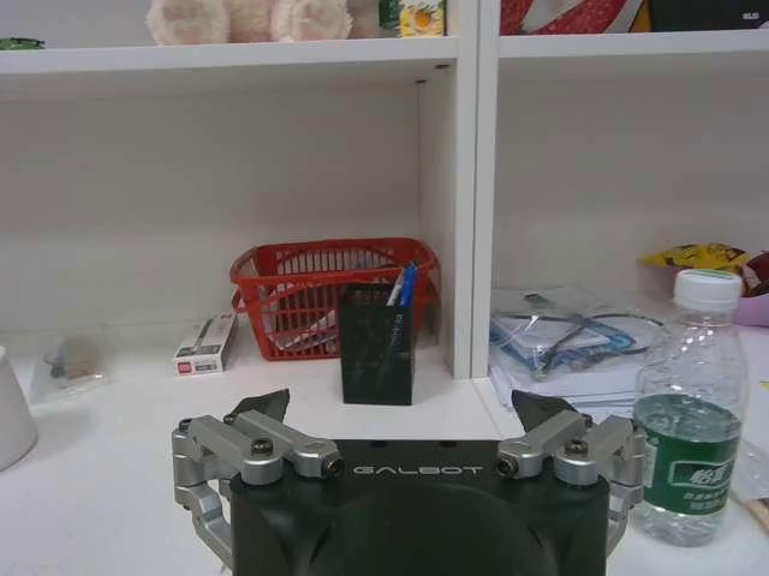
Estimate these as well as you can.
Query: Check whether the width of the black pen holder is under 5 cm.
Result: No.
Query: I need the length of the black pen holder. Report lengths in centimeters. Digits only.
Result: 12.8
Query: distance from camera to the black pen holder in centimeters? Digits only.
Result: 45.7
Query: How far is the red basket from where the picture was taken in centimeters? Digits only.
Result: 53.4
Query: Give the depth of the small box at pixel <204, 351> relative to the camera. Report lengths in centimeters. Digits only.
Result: 56.9
